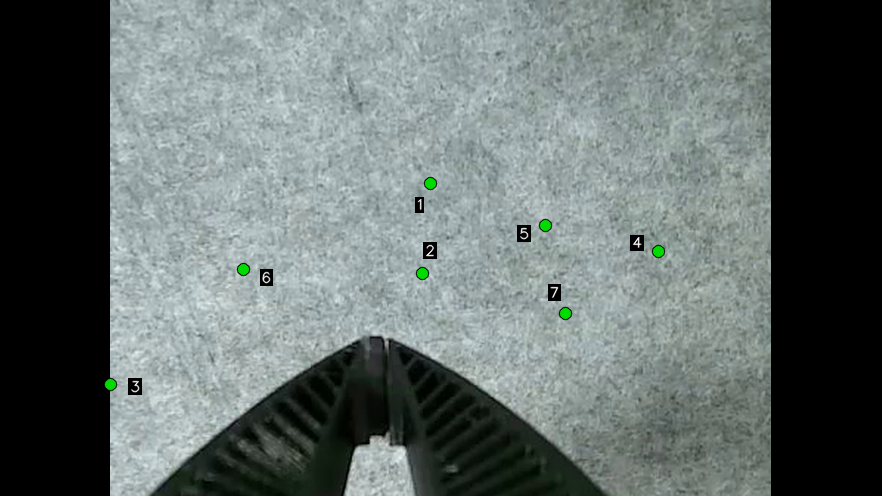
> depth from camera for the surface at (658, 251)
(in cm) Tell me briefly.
23.7cm, roughly.
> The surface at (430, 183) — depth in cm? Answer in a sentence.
It's about 23.4cm away.
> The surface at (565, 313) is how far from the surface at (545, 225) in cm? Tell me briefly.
About 3.3cm, straight-line.
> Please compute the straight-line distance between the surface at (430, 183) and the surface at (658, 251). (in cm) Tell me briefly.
Close to 8.2cm.
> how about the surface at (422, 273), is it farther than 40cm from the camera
no
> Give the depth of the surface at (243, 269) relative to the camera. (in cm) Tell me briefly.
24.3cm, roughly.
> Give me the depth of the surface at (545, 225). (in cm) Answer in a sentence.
I'd say 23.6cm.
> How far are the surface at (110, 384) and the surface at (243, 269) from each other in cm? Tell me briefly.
Best guess: 7.2cm.
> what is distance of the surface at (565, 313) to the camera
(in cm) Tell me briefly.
Roughly 24.4cm from the viewpoint.
